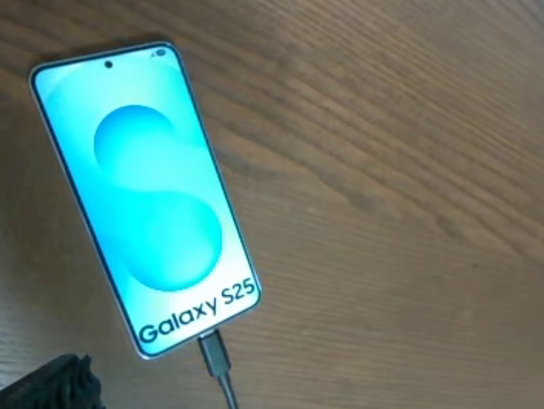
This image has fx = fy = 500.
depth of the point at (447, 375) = 358 millimeters
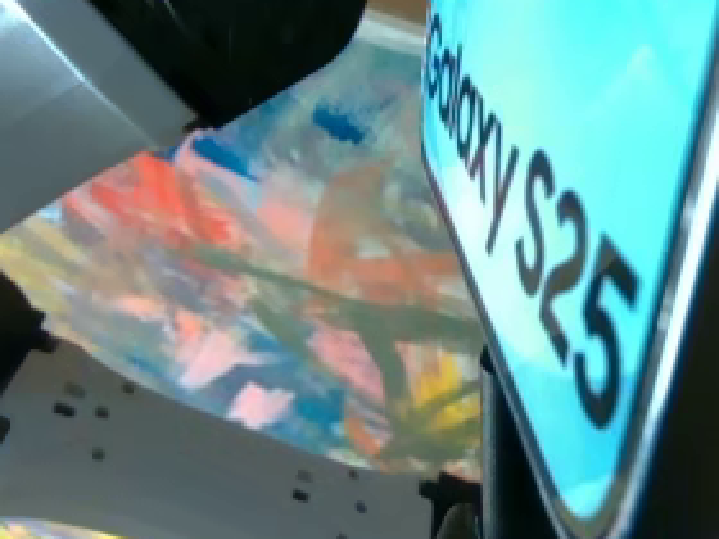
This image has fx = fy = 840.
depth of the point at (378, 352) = 1246 millimeters
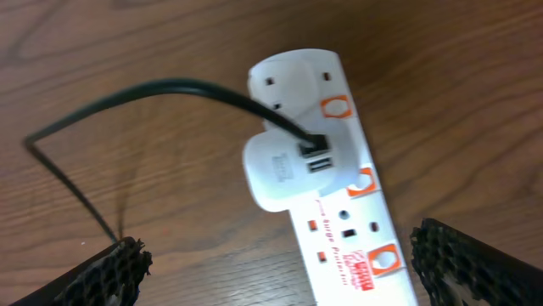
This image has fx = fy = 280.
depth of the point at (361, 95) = 214 millimeters
